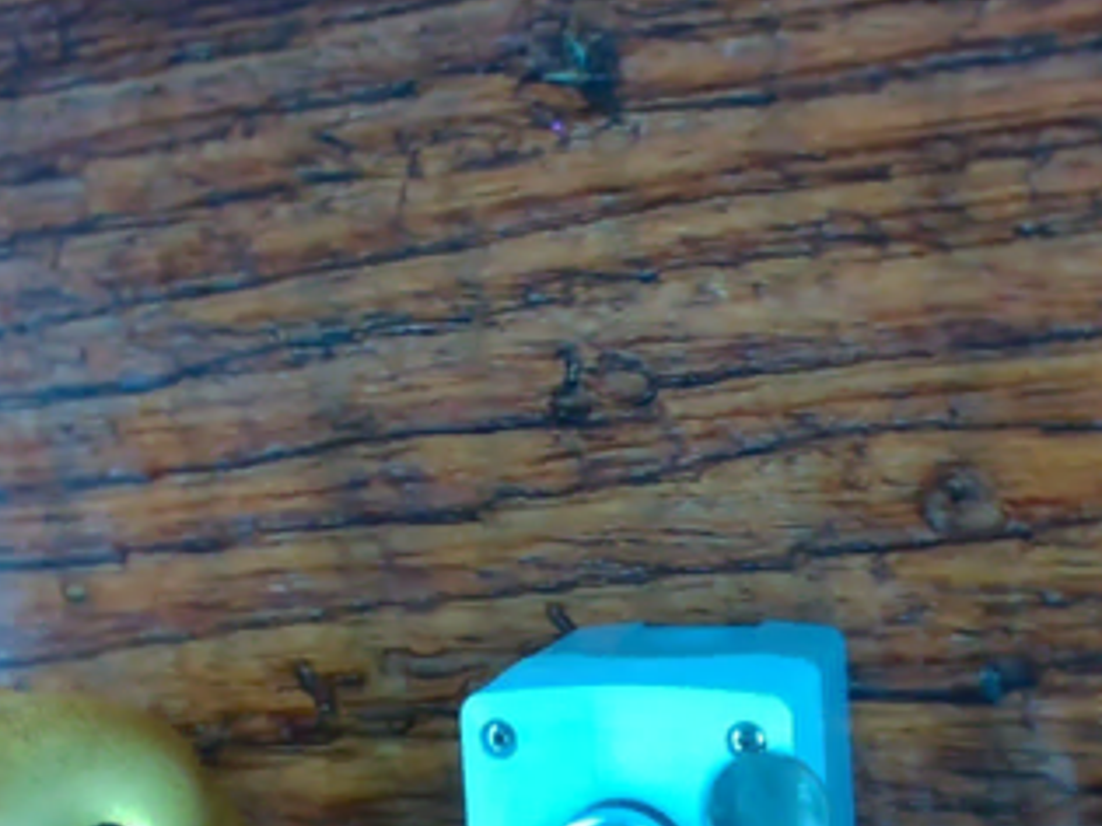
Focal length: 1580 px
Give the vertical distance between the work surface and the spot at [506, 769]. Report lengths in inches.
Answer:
2.9 inches
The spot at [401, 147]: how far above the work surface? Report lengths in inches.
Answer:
0.0 inches
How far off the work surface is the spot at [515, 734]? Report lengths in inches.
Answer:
2.9 inches
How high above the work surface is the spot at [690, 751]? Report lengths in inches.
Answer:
2.9 inches
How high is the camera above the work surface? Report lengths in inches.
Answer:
14.6 inches
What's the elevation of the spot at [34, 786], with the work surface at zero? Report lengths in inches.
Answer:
3.2 inches
